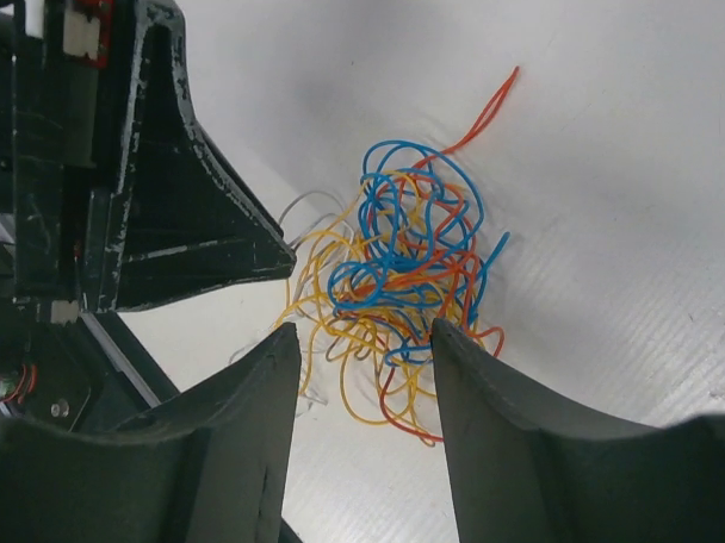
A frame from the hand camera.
> Given the point at column 358, row 339 and the point at column 646, row 111, return the one farther from the camera.
point at column 358, row 339
> Between the point at column 586, row 426 and the point at column 153, row 200, which is nearer the lens?
point at column 586, row 426
> Quick one: depth of the point at column 60, row 257? Answer in centimetres. No need to be exact. Leave out the unit.
14
